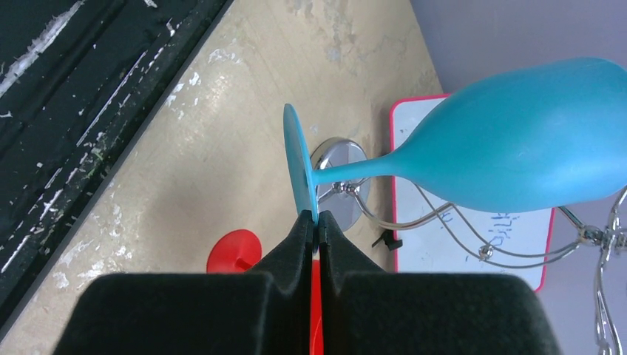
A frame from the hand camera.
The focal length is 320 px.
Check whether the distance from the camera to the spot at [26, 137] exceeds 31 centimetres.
no
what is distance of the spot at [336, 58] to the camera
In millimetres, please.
It's roughly 455 millimetres from the lens.
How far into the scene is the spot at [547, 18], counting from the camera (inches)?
Roughly 22.0 inches from the viewpoint.
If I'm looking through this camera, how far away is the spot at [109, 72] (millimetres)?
Somewhere near 249 millimetres.
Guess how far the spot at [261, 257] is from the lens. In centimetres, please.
Depth: 40.2 centimetres.
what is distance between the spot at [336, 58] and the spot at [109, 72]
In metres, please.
That's roughly 0.293 metres.
